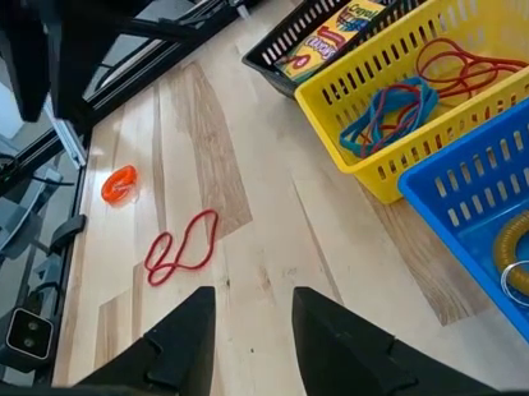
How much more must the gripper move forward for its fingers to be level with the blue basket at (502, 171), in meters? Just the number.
0.123

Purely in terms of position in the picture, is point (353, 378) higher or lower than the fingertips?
lower

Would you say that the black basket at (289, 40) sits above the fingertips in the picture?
yes

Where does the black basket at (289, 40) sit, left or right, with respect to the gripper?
right

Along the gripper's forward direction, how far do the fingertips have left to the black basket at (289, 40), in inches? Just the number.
14.0

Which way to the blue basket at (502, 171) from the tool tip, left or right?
right

